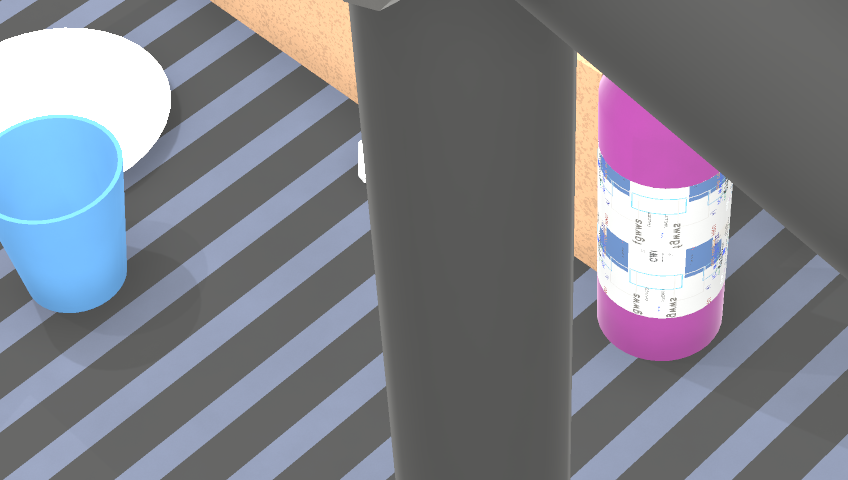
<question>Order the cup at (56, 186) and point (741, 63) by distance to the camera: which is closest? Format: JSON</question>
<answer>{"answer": "point (741, 63)"}</answer>
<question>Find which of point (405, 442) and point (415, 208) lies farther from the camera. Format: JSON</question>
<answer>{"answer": "point (405, 442)"}</answer>
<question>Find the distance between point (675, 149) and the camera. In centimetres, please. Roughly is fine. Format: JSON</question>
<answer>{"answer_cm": 109}</answer>
